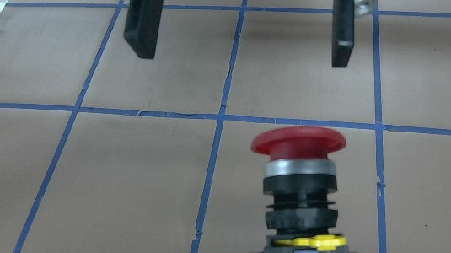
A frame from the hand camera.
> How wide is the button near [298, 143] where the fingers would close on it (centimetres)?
Side to side, the width of the button near [298, 143] is about 1.2 cm.
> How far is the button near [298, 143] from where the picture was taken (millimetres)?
Along the camera's viewing axis, the button near [298, 143] is 144 mm out.
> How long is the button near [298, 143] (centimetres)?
Physically, the button near [298, 143] is about 3.6 cm in length.
